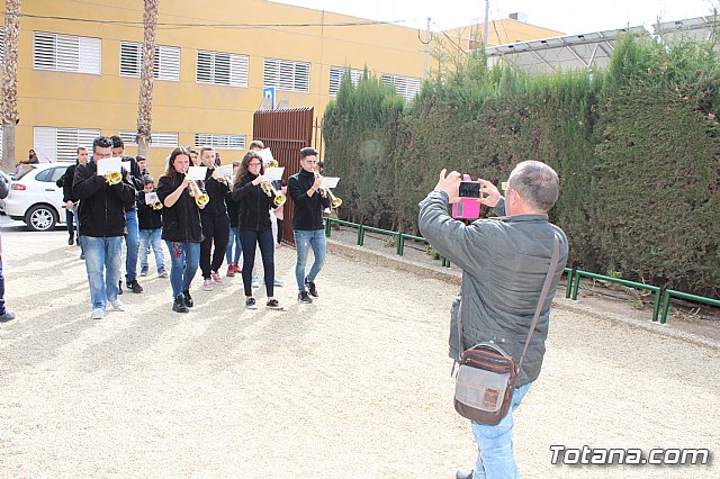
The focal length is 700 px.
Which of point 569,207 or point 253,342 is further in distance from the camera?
point 569,207

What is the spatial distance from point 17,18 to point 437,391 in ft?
66.0

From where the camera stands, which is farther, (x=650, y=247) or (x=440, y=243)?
(x=650, y=247)

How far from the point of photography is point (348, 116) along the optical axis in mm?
14844

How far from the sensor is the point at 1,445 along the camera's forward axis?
4.27 m

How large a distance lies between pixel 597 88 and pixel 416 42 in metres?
25.4

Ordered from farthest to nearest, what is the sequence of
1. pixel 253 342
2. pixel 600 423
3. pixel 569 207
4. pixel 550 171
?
1. pixel 569 207
2. pixel 253 342
3. pixel 600 423
4. pixel 550 171

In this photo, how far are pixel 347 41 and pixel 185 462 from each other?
28872 millimetres

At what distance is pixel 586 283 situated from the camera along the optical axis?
999 centimetres

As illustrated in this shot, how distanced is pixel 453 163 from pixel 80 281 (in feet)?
20.1

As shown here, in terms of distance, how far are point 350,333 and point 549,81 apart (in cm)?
496

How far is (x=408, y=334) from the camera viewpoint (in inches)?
291

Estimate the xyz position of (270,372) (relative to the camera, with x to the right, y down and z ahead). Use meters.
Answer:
(-0.75, 1.12, 5.91)

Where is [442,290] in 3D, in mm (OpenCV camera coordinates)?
(1159, 718, 9859)

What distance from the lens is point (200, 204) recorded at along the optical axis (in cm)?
773

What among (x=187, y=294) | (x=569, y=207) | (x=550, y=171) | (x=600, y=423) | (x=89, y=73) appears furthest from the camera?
(x=89, y=73)

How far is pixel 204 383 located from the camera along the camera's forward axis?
5.55 m

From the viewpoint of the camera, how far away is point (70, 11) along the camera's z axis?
24.5 meters

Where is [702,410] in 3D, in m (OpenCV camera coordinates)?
(2.67, 1.33, 5.47)

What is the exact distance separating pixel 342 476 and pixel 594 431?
1.93 m

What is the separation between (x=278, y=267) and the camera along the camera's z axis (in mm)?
11234

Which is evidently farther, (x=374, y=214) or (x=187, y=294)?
(x=374, y=214)

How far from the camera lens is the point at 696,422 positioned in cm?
521
